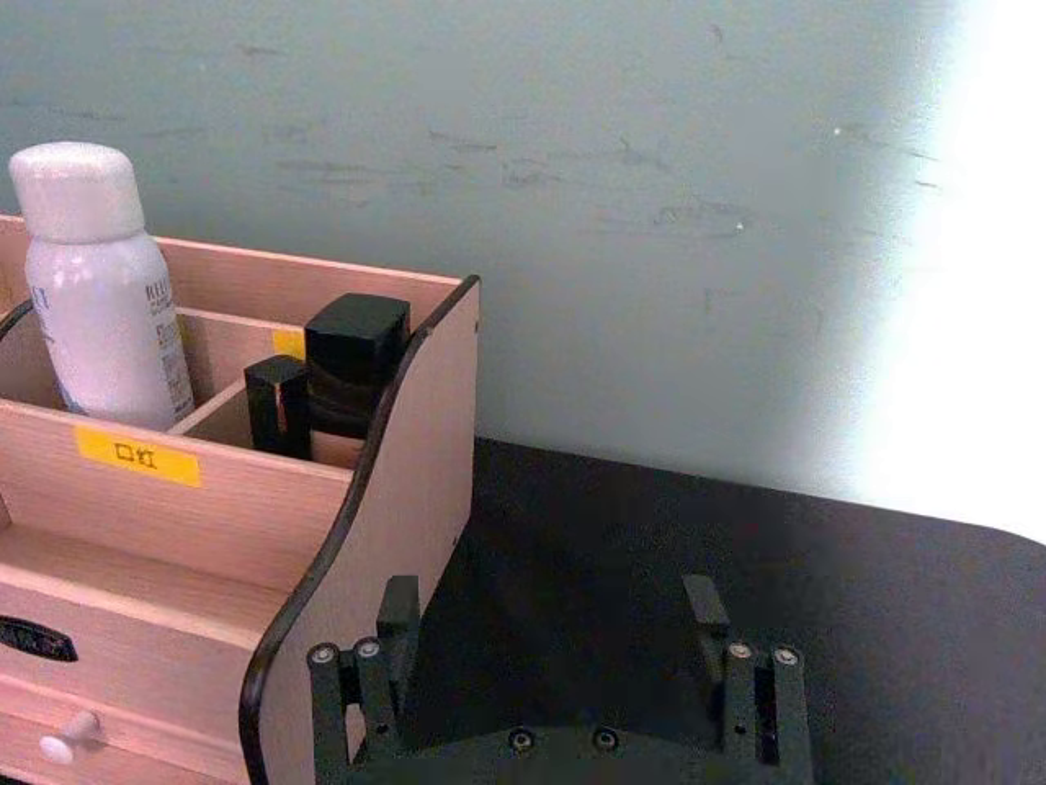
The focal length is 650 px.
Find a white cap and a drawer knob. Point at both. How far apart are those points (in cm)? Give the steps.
White cap: at (74, 187), depth ≈ 20.7 cm
Drawer knob: at (59, 748), depth ≈ 20.5 cm
Difference in the image plane ≈ 18.1 cm
Depth difference = 20.7 − 20.5 = 0.2 cm
Total distance = √(difference in the image plane² + depth difference²) = √(18.1² + 0.2²) = 18.1 cm
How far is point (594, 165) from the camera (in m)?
0.35
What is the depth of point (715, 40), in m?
0.31
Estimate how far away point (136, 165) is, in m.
0.41
